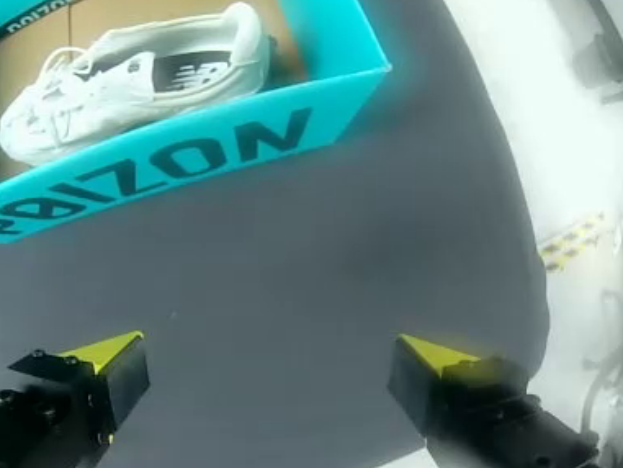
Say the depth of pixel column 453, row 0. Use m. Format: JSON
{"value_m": 1.237}

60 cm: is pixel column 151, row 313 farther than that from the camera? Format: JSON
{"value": false}

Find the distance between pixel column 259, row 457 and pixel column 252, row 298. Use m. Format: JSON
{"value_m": 0.187}

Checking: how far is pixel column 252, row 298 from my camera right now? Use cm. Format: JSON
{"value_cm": 32.5}

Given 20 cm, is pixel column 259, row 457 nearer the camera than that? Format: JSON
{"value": false}

